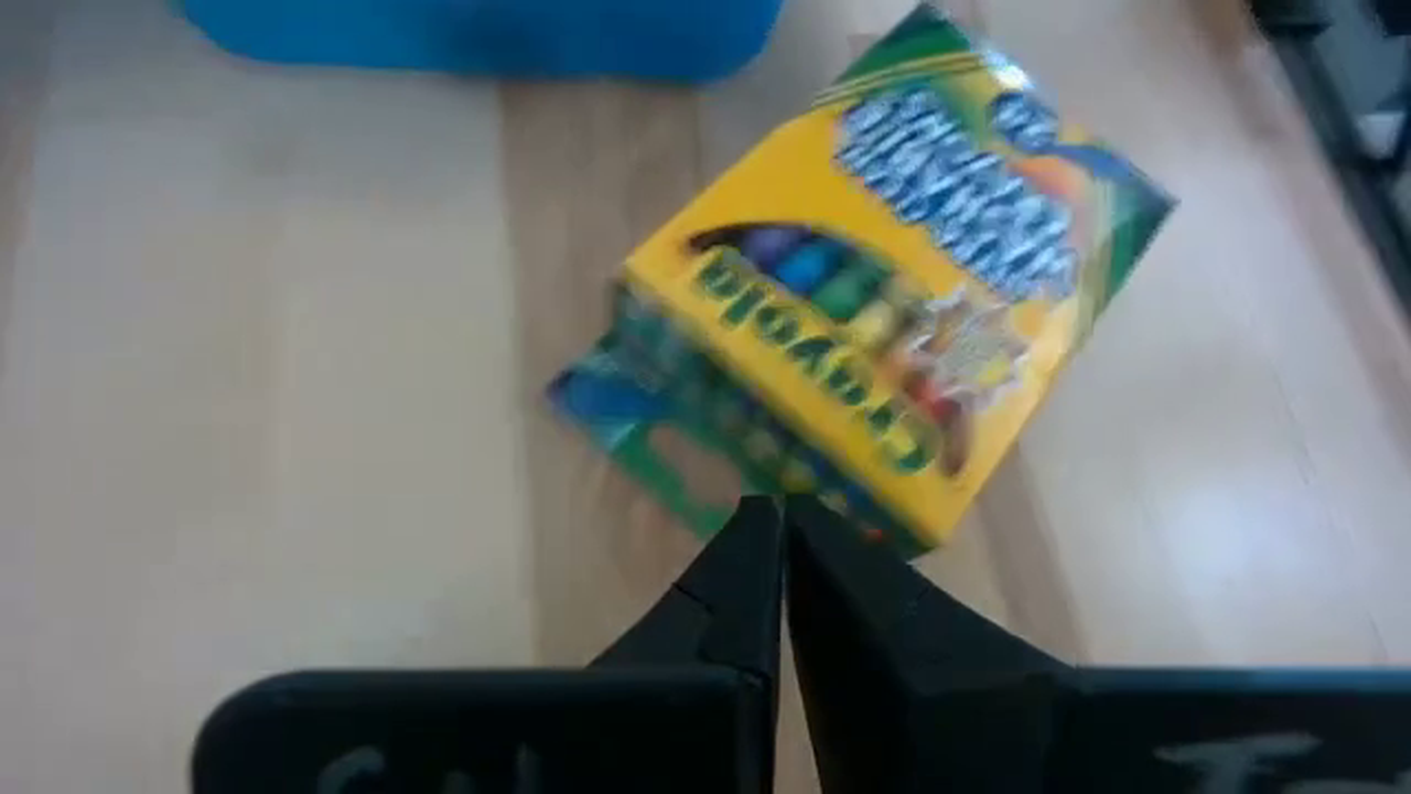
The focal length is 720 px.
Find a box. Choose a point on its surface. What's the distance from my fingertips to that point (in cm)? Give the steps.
Where the fingertips would meet: pixel (779, 529), depth ~ 11.0 cm
Box: pixel (865, 298), depth ~ 12.5 cm
Ahead = object depth - fingertip depth = 12.5 - 11.0 = 1.5 cm
Right of the fingertips ~ 1.7 cm
Down from the fingertips ~ -3.7 cm
Total distance = sqrt(ahead**2 + right**2 + down**2) = sqrt(1.5**2 + 1.7**2 + (-3.7)**2) = 4.3 cm
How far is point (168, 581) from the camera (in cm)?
12.2
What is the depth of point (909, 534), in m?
0.122
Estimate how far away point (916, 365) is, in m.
0.124
